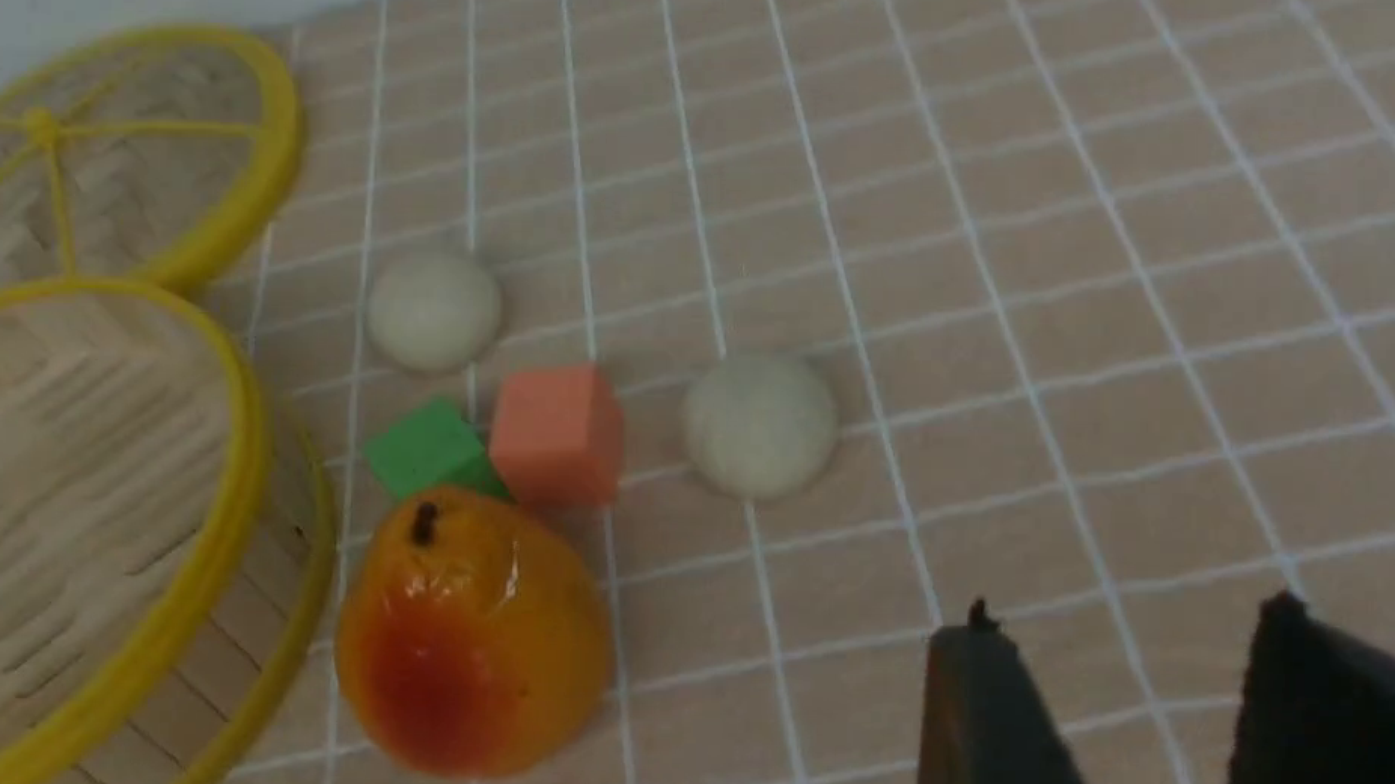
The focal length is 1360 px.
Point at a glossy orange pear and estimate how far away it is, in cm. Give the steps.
Position in the image: (473, 623)
Edge pixels: (420, 770), (531, 517)
Size in the image = sqrt((531 - 420)^2 + (770 - 517)^2) = 276 px
True size ≈ 7.9 cm
Depth = focal length * true size / size in the image = 1360 * 7.9 / 276 = 38.9 cm
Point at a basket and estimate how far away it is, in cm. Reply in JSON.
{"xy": [45, 453], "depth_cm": 53.2}
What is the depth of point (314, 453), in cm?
51.0
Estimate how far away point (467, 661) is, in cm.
36.7
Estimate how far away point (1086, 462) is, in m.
0.423
